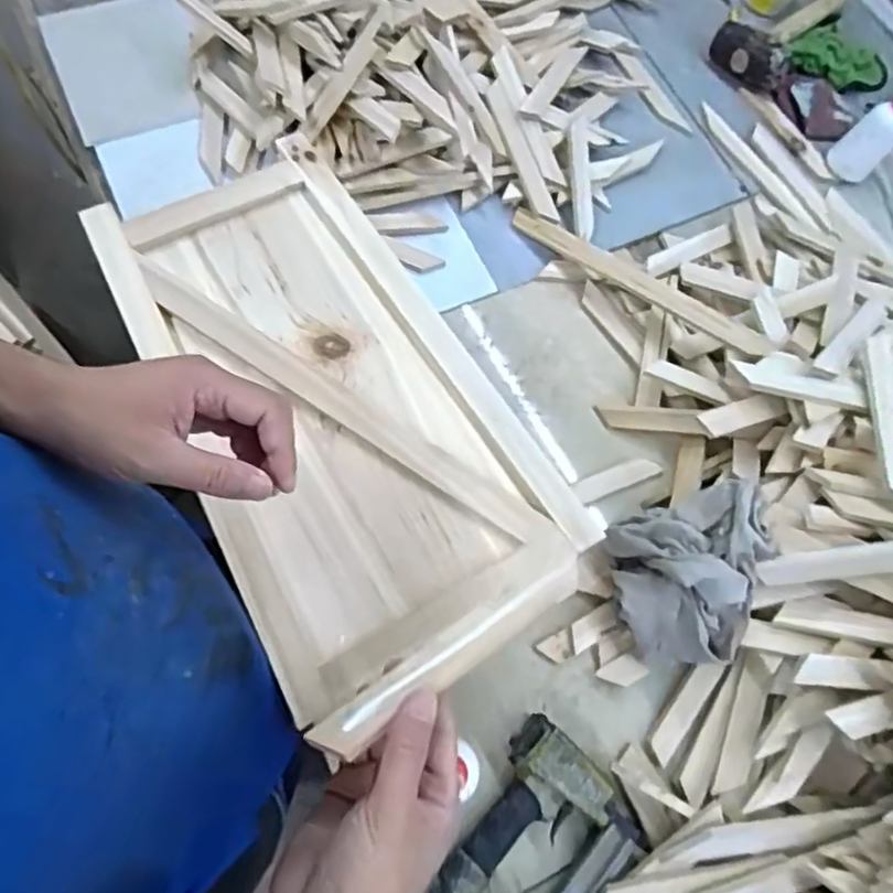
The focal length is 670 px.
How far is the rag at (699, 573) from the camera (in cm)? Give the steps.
Endpoints: (722, 480), (721, 663)
Real span: about 18.0 cm
Apparent span = sqrt((722 - 721)^2 + (663 - 480)^2) = 183 px
Distance from the camera = focal length * real span / apparent span = 670 * 18.0 / 183 = 65.9 cm
